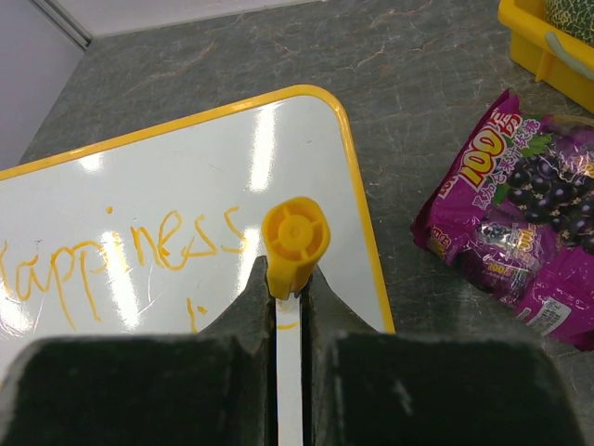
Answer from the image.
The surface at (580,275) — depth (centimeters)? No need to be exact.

It's roughly 21 cm from the lens.

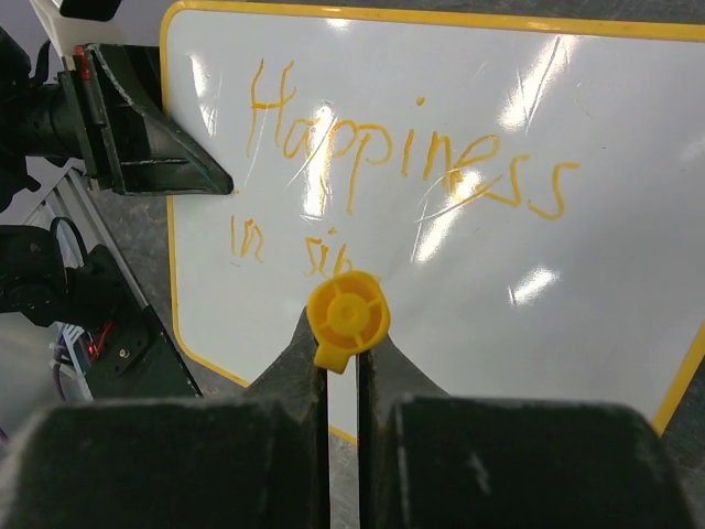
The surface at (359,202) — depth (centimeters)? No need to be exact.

It's roughly 26 cm from the lens.

